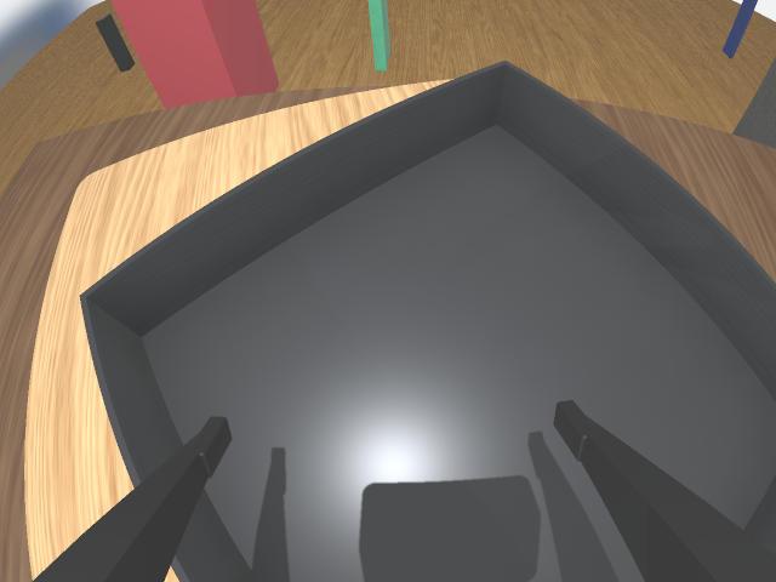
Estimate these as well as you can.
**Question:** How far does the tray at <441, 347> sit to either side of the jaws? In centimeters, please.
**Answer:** Roughly 2.3 centimeters right.

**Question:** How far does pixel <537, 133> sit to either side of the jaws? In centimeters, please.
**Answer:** Roughly 8.8 centimeters right.

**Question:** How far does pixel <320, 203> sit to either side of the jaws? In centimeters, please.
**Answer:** Roughly 3.3 centimeters left.

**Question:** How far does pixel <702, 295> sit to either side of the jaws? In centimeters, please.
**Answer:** Roughly 16.2 centimeters right.

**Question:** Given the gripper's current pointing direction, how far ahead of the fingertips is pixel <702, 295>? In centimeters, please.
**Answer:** 6.1 centimeters.

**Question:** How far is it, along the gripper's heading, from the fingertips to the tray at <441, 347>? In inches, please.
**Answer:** 2.5 inches along the approach axis.

